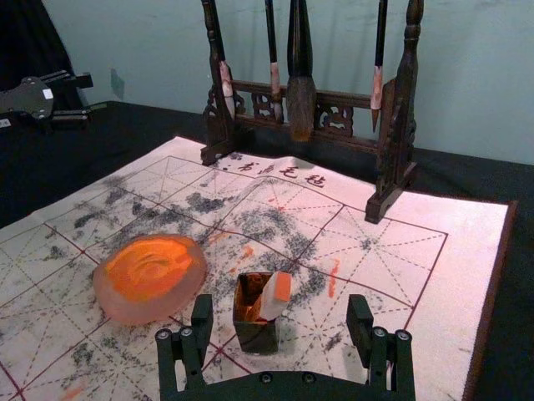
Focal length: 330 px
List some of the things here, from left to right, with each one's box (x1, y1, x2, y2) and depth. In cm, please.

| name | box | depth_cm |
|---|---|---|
| white calligraphy felt mat | [0, 138, 511, 401] | 26.0 |
| orange paint dish | [93, 235, 207, 325] | 27.6 |
| dark wooden brush stand | [201, 0, 424, 224] | 30.4 |
| calligraphy brush | [209, 0, 235, 119] | 40.9 |
| dark wooden brush stand | [233, 272, 279, 354] | 20.5 |
| white orange eraser | [259, 272, 291, 321] | 18.0 |
| calligraphy brush | [265, 0, 283, 124] | 35.7 |
| calligraphy brush | [286, 0, 316, 141] | 32.8 |
| calligraphy brush | [370, 0, 388, 132] | 29.2 |

